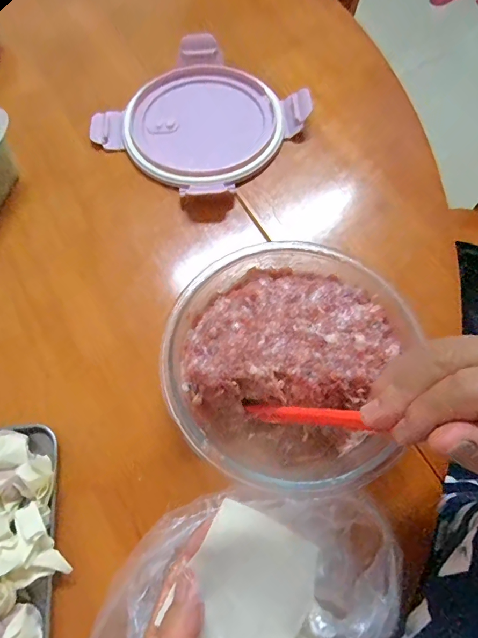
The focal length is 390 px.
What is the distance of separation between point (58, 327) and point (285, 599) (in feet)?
0.871

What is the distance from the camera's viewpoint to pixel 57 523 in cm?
26.1

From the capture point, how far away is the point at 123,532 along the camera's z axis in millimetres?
267

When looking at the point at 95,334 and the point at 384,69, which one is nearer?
the point at 95,334

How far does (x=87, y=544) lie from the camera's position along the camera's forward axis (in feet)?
0.851

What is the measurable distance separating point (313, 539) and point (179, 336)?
0.162 metres

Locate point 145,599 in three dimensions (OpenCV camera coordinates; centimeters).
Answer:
(-5.6, 16.9, 23.1)

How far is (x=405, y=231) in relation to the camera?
1.215ft

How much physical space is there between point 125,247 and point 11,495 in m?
0.229

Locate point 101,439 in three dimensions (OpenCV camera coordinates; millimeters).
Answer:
(-103, 91, 290)

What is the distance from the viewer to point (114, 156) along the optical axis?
407 mm

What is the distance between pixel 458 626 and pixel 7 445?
0.964ft

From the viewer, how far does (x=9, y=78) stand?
0.499m

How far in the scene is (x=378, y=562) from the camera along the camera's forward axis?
9.50 inches

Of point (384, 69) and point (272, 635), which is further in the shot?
point (384, 69)

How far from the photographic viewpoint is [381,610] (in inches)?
8.96

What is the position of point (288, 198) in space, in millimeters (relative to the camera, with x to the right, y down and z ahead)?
(48, -116, 387)

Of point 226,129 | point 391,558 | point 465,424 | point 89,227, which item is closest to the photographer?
point 465,424

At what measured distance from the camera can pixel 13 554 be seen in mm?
236

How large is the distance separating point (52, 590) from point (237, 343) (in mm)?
200

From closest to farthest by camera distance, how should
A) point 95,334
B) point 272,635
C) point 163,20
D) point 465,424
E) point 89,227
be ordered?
point 465,424, point 272,635, point 95,334, point 89,227, point 163,20

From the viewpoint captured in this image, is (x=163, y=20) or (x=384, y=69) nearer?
(x=384, y=69)

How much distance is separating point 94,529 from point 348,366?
8.08 inches
